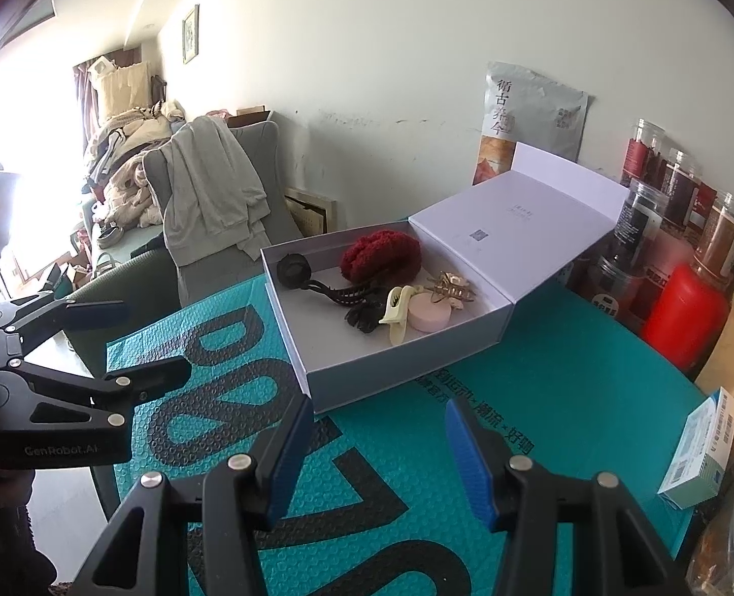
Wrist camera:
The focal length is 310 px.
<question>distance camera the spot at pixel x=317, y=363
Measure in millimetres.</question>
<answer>313 mm, roughly.</answer>
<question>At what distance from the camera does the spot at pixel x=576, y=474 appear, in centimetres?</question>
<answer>Around 20.1 cm.</answer>
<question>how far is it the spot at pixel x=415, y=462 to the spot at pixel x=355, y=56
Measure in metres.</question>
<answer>My estimate is 0.903 m.</answer>
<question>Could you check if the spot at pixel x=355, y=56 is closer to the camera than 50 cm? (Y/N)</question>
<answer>N</answer>
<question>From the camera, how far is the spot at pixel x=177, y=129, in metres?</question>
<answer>Somewhere near 1.684 m.</answer>
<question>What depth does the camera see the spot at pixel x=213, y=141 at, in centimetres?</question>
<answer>The spot at pixel x=213, y=141 sits about 77.1 cm away.</answer>
